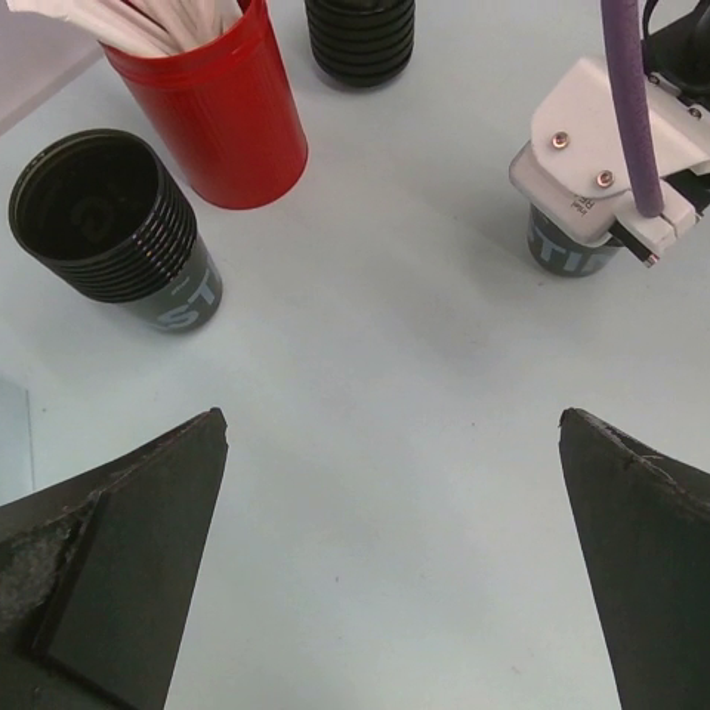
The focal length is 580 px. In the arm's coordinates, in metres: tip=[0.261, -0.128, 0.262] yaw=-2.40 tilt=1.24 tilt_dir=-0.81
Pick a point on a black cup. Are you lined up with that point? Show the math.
Black cup: at (101, 213)
Where the gripper would land, going straight down: (421, 519)
Gap right in the picture ≈ -0.202 m
Gap up in the picture ≈ 0.186 m
Picture right, in the arm's axes = (cos(yaw), sin(yaw)) = (cos(-2.40), sin(-2.40)) = (-0.737, -0.675)
Picture up, in the arm's axes = (-sin(yaw), cos(yaw)) = (0.675, -0.737)
Move = gap right × picture right + gap up × picture up = -0.202 × (-0.737, -0.675) + 0.186 × (0.675, -0.737) = (0.274, -0.001) m
Goal = tip + move = (0.261, -0.128) + (0.274, -0.001) = (0.535, -0.129) m
Distance to move = √(0.274² + (-0.001)²) = 0.274 m
Lined up (within 0.02 m)? 0.274 ≥ 0.02, so no
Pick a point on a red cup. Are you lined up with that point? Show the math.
Red cup: at (216, 99)
Where the gripper would land, going straight down: (421, 519)
Gap right in the picture ≈ -0.122 m
Gap up in the picture ≈ 0.249 m
Picture right, in the arm's axes = (cos(yaw), sin(yaw)) = (cos(-2.40), sin(-2.40)) = (-0.737, -0.675)
Picture up, in the arm's axes = (-sin(yaw), cos(yaw)) = (0.675, -0.737)
Move = gap right × picture right + gap up × picture up = -0.122 × (-0.737, -0.675) + 0.249 × (0.675, -0.737) = (0.258, -0.101) m
Goal = tip + move = (0.261, -0.128) + (0.258, -0.101) = (0.519, -0.229) m
Distance to move = √(0.258² + (-0.101)²) = 0.277 m
Lined up (within 0.02 m)? 0.277 ≥ 0.02, so no
